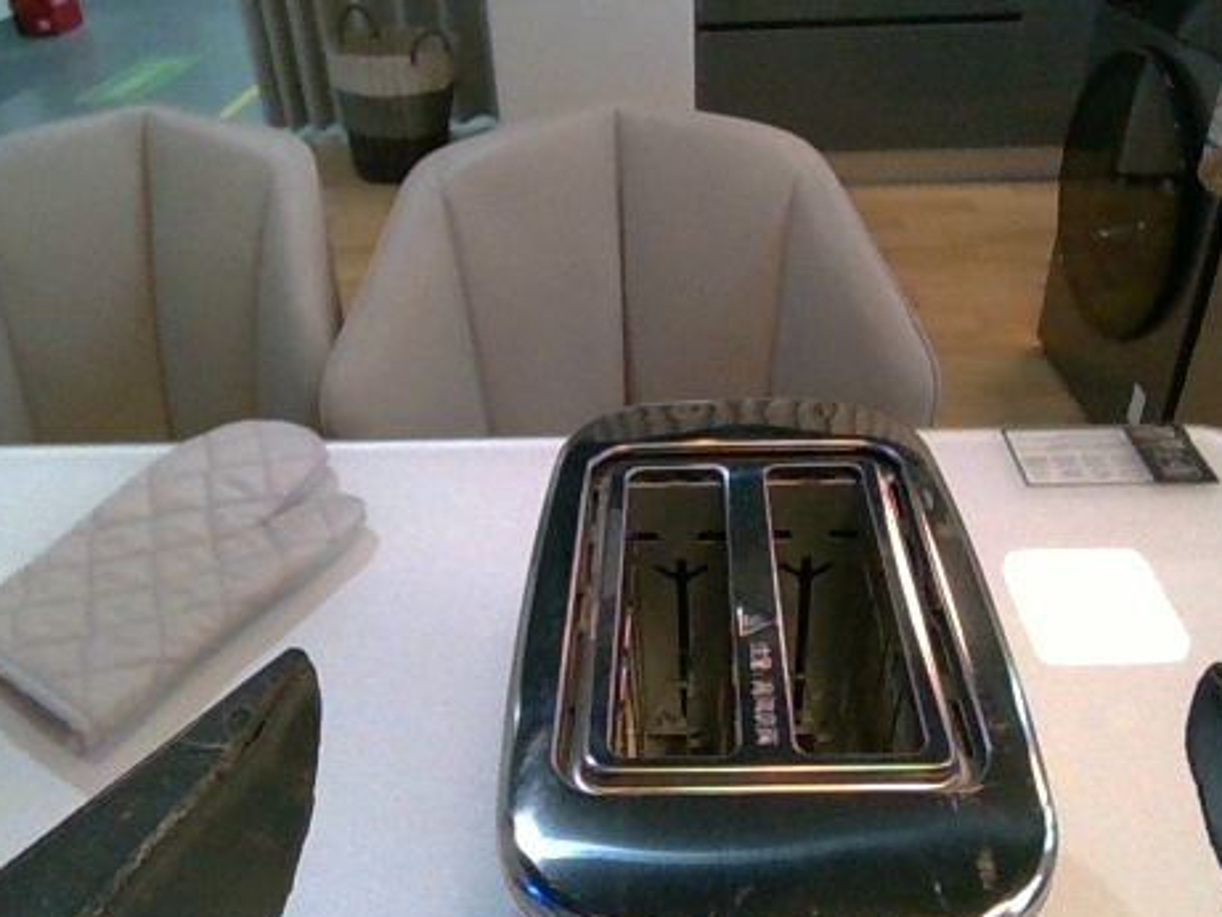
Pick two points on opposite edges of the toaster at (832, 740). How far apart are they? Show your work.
Actual span ~ 14.9 cm
Edge pixels: (507, 740), (1035, 740)
Apparent span = 1035 - 507 = 528 px
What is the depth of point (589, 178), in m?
0.913
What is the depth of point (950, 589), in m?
0.352
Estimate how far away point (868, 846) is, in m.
0.270
